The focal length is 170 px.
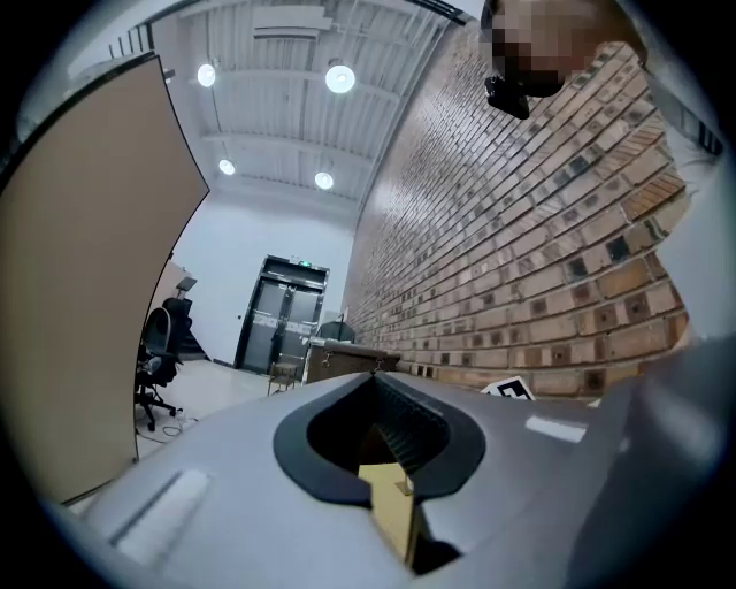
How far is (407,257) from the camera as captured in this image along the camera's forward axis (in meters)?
1.168

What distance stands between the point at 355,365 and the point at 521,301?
0.634 metres

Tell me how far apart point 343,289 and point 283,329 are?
1.830 meters

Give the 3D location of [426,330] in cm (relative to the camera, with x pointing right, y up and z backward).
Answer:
(27.2, -18.5, -78.7)

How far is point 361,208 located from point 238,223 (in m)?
3.579

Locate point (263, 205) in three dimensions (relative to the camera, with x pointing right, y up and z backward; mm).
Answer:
(-3091, 2560, -4386)

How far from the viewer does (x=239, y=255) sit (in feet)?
12.764

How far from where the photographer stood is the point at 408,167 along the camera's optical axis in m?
1.520

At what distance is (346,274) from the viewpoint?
185.44 inches

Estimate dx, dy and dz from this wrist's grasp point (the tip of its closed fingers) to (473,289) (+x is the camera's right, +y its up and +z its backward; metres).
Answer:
(0.364, 0.062, -0.452)

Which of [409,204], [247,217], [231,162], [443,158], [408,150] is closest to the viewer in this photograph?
[443,158]

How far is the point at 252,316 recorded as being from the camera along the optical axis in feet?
12.349

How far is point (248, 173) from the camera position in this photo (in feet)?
13.544

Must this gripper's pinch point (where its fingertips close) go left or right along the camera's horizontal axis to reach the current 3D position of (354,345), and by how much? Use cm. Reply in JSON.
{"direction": "left", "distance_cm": 6.7}

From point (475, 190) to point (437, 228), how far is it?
0.284 meters

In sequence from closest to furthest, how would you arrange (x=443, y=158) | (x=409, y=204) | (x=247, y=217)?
1. (x=443, y=158)
2. (x=409, y=204)
3. (x=247, y=217)

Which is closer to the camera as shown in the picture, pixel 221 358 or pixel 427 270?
pixel 427 270

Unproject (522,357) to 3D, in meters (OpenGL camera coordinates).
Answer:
(0.389, -0.166, -0.338)

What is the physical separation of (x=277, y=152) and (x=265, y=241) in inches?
96.99

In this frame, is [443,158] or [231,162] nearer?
[443,158]

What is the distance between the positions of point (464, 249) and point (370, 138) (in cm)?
436.8

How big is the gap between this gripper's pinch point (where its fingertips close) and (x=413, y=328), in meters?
0.841

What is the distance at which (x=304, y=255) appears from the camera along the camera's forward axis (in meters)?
4.473

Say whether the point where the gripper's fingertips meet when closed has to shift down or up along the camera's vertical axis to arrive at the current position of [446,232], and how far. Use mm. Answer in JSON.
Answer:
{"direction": "up", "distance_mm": 338}

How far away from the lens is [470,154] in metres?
0.640

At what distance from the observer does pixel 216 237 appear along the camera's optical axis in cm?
373.5

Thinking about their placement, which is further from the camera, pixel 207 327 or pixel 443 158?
pixel 207 327
